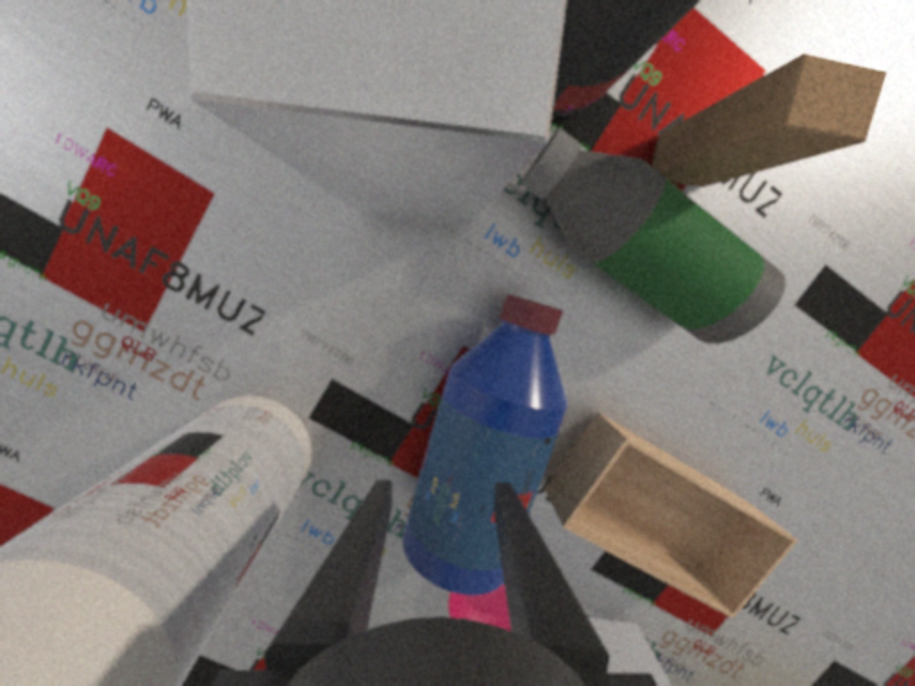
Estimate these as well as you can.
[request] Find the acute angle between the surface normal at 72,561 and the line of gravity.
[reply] 89 deg
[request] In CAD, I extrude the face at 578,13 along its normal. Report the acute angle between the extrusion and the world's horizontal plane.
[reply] 0 deg
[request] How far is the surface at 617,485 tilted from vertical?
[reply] 90 deg
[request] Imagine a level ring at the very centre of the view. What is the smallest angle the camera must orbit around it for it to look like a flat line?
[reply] 78 deg
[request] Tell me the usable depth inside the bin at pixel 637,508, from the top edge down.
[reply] 36mm
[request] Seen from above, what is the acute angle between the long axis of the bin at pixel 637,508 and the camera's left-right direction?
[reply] 32 deg
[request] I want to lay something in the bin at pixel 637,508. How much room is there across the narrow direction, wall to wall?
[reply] 58mm
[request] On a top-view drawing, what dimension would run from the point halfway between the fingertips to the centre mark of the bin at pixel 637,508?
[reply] 154mm
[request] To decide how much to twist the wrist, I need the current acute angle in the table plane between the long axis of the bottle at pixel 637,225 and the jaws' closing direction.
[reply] 32 deg
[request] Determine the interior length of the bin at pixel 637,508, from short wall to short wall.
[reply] 126mm
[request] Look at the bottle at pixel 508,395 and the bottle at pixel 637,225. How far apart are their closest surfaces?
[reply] 30mm
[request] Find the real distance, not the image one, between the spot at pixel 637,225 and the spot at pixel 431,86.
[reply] 147mm
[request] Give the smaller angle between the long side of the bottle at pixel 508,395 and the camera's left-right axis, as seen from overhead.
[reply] 74 deg
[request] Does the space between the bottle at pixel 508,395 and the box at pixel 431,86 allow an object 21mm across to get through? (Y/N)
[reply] Y
